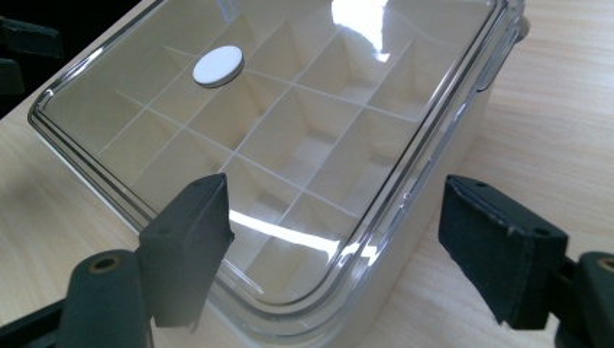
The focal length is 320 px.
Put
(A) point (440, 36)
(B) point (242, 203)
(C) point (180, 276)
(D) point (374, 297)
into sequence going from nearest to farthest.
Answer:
(C) point (180, 276) → (D) point (374, 297) → (A) point (440, 36) → (B) point (242, 203)

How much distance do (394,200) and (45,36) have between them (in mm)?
327

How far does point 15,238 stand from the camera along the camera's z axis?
299 mm

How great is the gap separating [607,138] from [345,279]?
186 millimetres

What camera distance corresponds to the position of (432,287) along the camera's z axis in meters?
0.167

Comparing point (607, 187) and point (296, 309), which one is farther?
point (607, 187)

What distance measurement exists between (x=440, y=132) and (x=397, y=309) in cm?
9.7

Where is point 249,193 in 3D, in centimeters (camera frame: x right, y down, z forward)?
(-3.9, 1.3, 22.2)

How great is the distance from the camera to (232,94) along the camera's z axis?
24.4cm

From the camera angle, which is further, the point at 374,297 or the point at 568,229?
the point at 568,229

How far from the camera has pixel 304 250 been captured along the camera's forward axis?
0.192m

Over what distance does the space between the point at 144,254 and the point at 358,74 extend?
0.222 metres

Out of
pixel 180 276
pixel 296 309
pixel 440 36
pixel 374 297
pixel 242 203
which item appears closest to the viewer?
pixel 180 276

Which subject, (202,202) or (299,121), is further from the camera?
(299,121)

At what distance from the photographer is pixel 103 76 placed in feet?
0.891

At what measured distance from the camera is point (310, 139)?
0.799 feet

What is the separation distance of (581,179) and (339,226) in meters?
0.136

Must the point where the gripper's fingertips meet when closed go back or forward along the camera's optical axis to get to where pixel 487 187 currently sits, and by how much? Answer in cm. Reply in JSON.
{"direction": "back", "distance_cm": 2.5}

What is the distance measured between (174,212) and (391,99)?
0.168 m

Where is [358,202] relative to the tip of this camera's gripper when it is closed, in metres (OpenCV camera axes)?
(0.025, 0.009, 0.091)

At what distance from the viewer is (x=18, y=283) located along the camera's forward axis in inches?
10.44

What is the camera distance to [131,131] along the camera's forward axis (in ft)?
0.830

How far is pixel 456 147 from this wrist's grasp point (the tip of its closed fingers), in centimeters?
8.2

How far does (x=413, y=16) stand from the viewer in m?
0.193

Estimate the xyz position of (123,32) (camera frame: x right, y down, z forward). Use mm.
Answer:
(-161, -126, 276)

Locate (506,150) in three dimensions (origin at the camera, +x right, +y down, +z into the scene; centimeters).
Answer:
(12.5, -1.5, 19.5)

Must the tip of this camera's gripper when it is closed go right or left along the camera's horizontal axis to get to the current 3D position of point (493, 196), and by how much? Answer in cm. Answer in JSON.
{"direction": "right", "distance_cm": 4.0}
